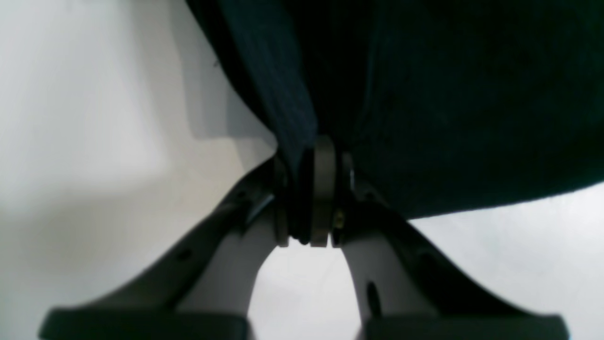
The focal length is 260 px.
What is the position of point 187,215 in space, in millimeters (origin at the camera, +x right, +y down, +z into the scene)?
(-61, 22, 131)

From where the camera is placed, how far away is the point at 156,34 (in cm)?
12.9

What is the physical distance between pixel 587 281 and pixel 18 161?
325 millimetres

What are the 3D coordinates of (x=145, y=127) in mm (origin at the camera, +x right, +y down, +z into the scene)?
(-82, -23, 129)

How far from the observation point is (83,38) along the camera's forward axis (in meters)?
0.13

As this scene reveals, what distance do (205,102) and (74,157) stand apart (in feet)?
0.24

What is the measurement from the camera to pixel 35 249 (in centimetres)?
12.9

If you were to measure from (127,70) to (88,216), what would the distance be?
0.08 metres

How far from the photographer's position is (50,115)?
0.13 meters

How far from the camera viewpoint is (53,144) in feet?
0.42

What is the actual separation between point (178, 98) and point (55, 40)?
0.07 meters

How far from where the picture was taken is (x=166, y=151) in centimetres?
13.0

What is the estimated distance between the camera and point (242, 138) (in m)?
0.13

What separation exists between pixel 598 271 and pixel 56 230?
1.004ft

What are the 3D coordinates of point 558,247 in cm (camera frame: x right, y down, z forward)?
(15.0, 4.5, 15.1)

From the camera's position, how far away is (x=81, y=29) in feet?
0.42

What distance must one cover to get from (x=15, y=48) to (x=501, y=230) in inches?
11.11

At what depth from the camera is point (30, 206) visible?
0.420 ft
